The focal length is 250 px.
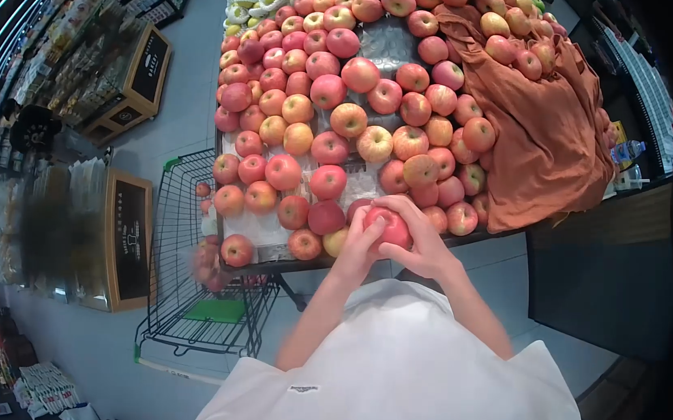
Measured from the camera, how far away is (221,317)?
0.801 meters

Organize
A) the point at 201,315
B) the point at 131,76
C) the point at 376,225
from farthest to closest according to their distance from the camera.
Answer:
the point at 131,76 → the point at 201,315 → the point at 376,225

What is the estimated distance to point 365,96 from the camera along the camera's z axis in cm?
54.0

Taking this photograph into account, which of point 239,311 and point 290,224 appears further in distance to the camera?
point 239,311

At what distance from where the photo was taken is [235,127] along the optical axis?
1.972 ft

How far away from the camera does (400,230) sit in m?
0.360

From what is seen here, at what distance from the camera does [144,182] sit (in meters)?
1.415

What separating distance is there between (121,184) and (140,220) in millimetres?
289

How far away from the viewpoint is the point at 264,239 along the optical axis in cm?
58.5

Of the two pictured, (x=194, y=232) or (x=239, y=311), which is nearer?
(x=239, y=311)

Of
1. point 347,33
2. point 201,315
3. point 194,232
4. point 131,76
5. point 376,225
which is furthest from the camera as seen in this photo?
point 131,76

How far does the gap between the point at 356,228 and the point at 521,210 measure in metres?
0.432

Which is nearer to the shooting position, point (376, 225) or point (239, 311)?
point (376, 225)

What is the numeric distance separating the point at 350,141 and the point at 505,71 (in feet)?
1.363

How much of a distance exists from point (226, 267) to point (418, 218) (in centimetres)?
46.5

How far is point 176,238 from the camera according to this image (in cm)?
91.5

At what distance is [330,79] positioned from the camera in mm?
486

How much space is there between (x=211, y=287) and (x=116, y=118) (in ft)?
5.621

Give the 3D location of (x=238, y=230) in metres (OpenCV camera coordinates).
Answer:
(-0.245, 0.052, 0.588)

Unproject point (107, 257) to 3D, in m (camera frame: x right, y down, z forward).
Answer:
(-1.358, 0.289, 0.993)

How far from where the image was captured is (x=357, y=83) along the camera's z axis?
17.99 inches

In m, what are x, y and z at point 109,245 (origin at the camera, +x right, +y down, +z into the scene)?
(-1.379, 0.220, 1.033)

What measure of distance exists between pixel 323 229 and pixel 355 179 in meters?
0.146
